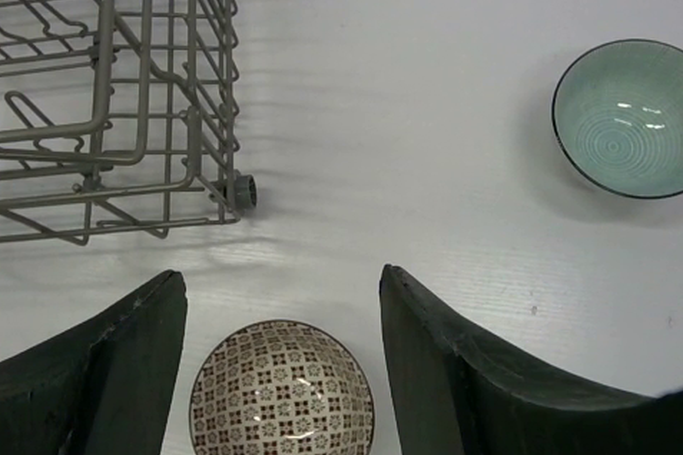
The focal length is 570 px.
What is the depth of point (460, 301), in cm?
41.1
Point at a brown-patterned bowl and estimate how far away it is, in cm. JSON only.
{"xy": [282, 415], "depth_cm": 39.7}
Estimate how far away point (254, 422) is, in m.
0.395
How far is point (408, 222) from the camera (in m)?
0.430
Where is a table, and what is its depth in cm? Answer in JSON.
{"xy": [443, 75], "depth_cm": 45.3}
